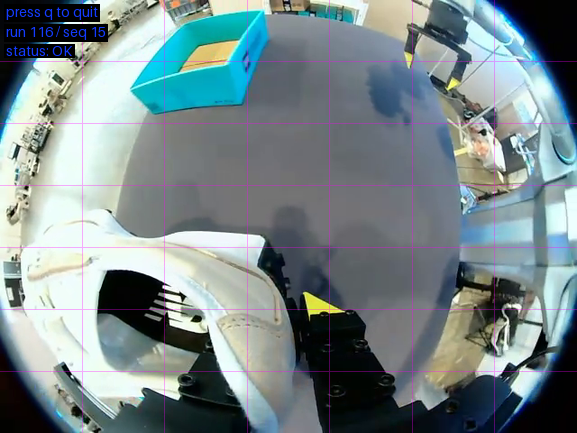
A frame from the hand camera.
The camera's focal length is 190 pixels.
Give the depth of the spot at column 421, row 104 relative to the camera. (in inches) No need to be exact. 16 inches
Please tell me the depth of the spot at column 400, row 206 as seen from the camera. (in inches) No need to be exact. 15 inches
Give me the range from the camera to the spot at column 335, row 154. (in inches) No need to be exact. 15 inches
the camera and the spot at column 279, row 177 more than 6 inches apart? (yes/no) yes
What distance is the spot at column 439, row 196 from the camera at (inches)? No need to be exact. 15 inches
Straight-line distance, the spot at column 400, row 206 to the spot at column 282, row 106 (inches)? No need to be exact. 14 inches
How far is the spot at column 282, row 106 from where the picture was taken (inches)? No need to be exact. 16 inches
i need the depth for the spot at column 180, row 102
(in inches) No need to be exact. 15 inches
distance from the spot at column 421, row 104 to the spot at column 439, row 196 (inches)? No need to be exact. 12 inches
